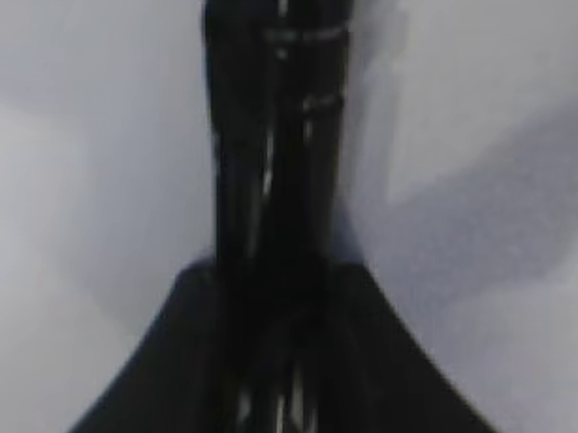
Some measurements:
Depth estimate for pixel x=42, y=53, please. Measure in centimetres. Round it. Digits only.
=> 10
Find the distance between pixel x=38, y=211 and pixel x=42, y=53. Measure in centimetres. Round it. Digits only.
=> 2
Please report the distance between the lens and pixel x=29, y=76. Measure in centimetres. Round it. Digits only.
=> 11
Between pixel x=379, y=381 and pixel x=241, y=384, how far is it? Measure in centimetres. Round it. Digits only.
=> 3
